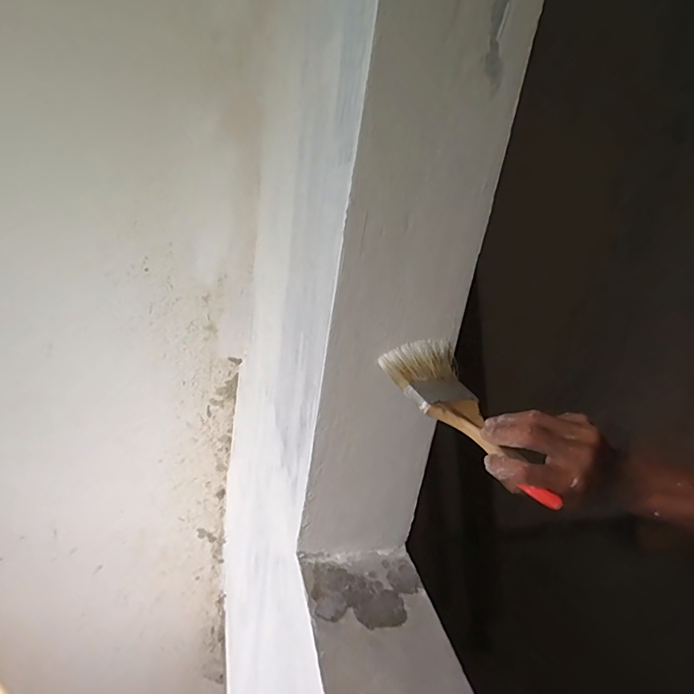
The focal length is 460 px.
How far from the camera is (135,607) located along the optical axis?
1.653 meters

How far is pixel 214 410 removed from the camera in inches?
56.64

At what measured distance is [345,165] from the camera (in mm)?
433

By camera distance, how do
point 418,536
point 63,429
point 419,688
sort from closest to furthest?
point 419,688
point 63,429
point 418,536

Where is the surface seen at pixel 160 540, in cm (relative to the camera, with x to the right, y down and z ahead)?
(-63.9, 66.1, 156.2)

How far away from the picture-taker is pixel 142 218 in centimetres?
119.8

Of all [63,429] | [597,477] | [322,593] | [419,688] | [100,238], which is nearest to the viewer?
[597,477]

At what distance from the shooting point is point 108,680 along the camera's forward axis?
1.862 meters

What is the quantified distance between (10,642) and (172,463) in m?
0.904

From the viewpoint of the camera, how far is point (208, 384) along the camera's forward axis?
1.404m

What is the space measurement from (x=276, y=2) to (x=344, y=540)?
1.078 metres

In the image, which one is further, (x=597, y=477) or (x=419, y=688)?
(x=419, y=688)

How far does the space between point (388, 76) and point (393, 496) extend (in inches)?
17.79

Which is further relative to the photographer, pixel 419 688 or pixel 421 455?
pixel 421 455

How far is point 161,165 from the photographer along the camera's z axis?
1163 millimetres

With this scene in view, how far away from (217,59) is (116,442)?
1.118 m

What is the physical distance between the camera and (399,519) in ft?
1.895

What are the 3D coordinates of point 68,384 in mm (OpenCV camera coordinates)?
(-808, 108, 1327)

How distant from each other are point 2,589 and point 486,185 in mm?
1913

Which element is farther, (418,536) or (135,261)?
(418,536)

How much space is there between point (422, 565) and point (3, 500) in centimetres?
136.5

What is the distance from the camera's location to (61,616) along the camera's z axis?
1.588 meters

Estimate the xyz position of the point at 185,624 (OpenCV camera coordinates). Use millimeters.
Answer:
(-622, 1071, 1763)
